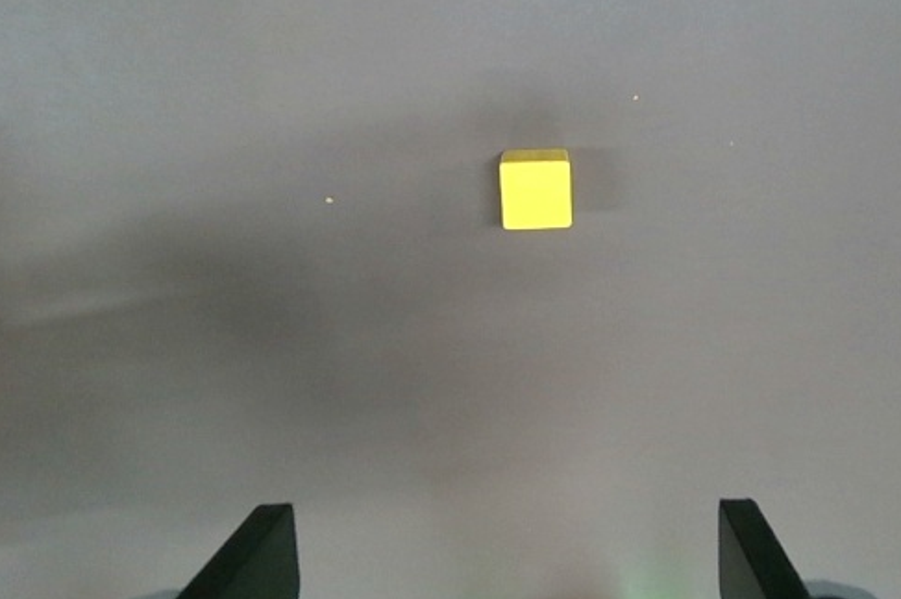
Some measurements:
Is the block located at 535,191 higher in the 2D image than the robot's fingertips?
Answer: Yes.
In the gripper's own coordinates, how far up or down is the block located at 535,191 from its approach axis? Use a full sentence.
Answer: The up/down offset of the block located at 535,191 from the tool axis, in the gripper's own frame, is 6.4 cm up.
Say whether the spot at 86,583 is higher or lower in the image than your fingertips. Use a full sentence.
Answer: In the image, the spot at 86,583 appears lower than the fingertips.
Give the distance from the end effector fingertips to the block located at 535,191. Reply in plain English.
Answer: Straight-line range from the fingertips to the block located at 535,191: 35.8 cm.
